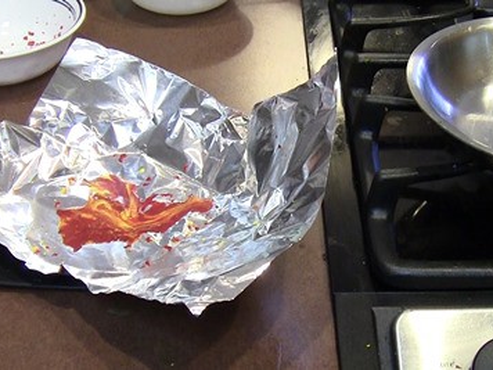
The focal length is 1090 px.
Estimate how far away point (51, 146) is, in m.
0.942
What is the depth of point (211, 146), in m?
0.961
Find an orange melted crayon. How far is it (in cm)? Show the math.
Position in the image: (121, 214)
Edge pixels: (58, 222), (211, 203)
Size in pixels = √((211 − 58)² + (222 − 203)²) = 154 px
Real size ≈ 12.5 cm
Depth = focal length × real size ÷ size in pixels = 1090 × 12.5 ÷ 154 = 88.5 cm
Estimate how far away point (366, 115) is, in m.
0.955
